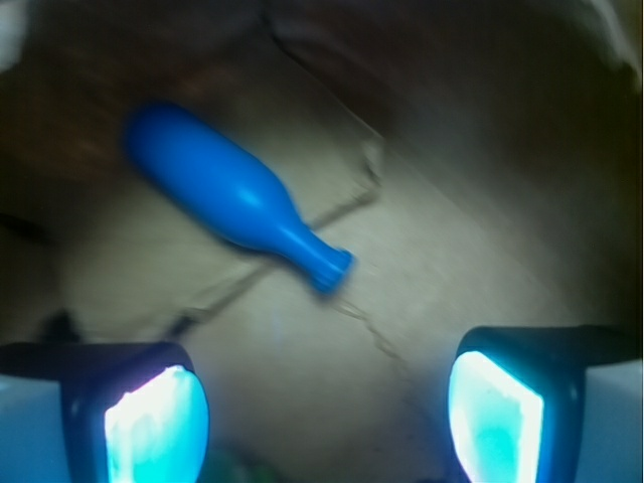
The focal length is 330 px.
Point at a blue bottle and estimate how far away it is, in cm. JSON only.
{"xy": [197, 166], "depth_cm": 12.7}
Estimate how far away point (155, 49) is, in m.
0.139
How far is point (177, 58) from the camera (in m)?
0.148
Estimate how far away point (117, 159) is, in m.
0.162
